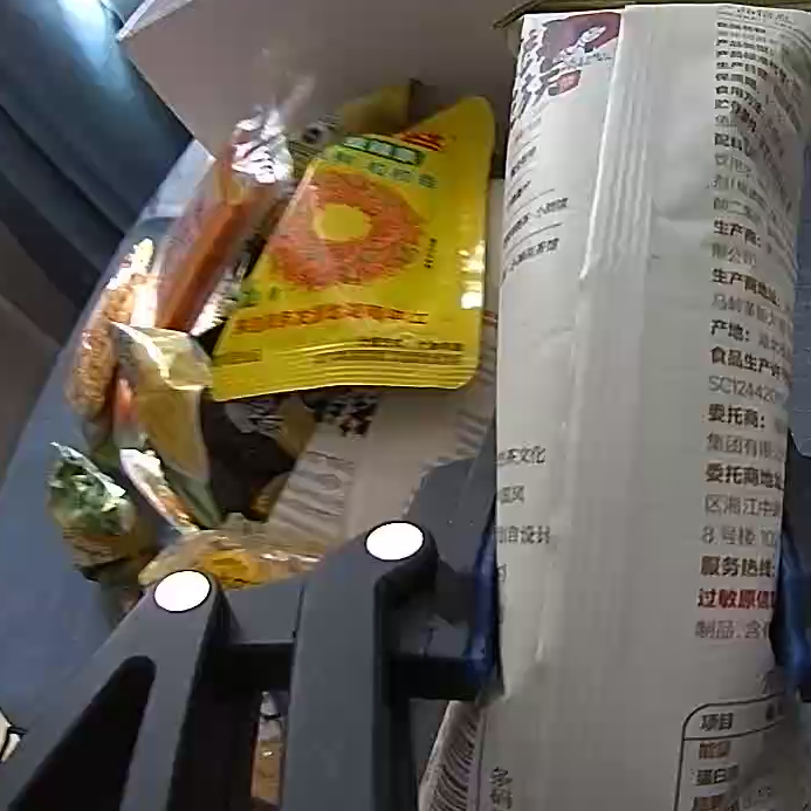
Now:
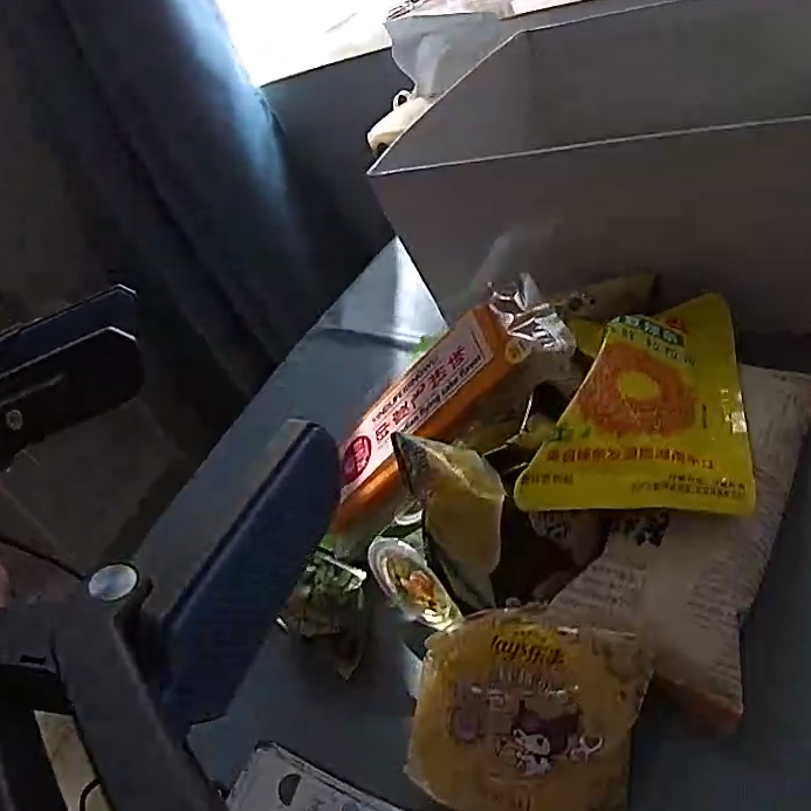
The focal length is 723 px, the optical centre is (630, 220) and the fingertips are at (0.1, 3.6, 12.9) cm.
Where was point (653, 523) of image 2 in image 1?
[360, 407]
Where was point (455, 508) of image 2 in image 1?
[156, 405]
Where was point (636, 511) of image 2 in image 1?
[330, 392]
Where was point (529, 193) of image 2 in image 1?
[265, 12]
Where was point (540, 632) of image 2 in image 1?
[241, 560]
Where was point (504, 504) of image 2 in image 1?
[201, 396]
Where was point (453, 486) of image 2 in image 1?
[152, 378]
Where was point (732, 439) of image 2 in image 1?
[462, 280]
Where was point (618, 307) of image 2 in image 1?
[365, 130]
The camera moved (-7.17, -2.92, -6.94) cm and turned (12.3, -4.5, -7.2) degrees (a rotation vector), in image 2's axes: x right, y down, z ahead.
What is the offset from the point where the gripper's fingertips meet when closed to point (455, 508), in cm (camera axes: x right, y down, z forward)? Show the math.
Match in image 1: (156, 405)
Lens distortion: too large to triangulate
Estimated depth: about 24.3 cm
Right of the camera: about -6.4 cm
Down from the camera: about 10.5 cm
Offset = (right, down, depth) - fingertips = (-6.4, 10.5, 24.3) - (0.1, 3.6, 12.9) = (-6.5, 6.9, 11.4) cm
Is that point where the fingertips would close? no
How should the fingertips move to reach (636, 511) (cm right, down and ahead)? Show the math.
Match in image 1: (330, 392)
Lens distortion: significant, but it mostly cancels in the depth
Without the rotation = (330, 392) rotated by (-12.3, 4.5, 7.2) degrees = (346, 520)
Shift in x = 346 - 636 = -290 px
Pixels from centre = 346 - 630 = -284 px
Depth = (focal length * move right - pixels from centre * move ahead) / shift = (723 * (-7.17) - (-284) * (-6.94)) / (-290) = (-5183.91 - 1970.96) / (-290) = -7154.87 / (-290) = 24.7 cm
Right of the camera: about 0.2 cm
Down from the camera: about 10.6 cm
Offset = (right, down, depth) - fingertips = (0.2, 10.6, 24.7) - (0.1, 3.6, 12.9) = (0.1, 7.0, 11.8) cm
Is that point where the fingertips would close? no
